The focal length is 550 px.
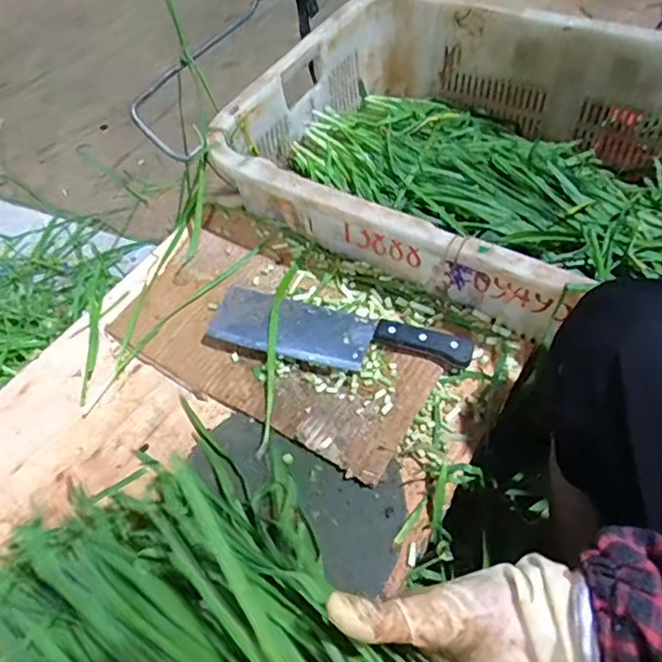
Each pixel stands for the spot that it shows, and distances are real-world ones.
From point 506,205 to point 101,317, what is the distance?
0.494m

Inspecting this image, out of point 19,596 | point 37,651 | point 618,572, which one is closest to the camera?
point 618,572

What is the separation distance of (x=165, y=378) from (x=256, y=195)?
24.5 cm

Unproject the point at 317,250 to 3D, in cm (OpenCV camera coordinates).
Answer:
(-1.6, -9.6, 65.6)

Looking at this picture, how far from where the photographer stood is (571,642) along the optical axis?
0.936ft

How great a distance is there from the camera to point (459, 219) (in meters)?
0.663

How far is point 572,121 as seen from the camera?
2.661 feet

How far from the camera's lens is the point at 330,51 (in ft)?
2.569

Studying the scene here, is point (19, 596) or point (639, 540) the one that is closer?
point (639, 540)

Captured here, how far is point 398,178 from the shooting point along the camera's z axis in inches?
27.76

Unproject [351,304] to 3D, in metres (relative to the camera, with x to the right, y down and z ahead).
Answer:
(0.022, -0.029, 0.605)

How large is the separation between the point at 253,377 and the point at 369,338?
0.408ft

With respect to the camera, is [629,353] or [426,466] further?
[426,466]

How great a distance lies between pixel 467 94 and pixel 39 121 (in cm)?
96.2

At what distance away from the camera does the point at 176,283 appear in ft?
2.121

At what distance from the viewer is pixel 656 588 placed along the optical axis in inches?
11.02

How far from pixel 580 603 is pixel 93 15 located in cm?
216.8

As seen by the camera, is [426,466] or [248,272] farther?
[248,272]

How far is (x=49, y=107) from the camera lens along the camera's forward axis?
127.4cm

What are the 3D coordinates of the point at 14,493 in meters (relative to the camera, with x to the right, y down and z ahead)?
(-0.300, 0.154, 0.525)

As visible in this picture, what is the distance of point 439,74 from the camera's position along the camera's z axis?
86.4 centimetres

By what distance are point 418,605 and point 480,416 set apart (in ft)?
0.847

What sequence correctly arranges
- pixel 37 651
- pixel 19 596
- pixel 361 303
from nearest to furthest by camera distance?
pixel 37 651
pixel 19 596
pixel 361 303
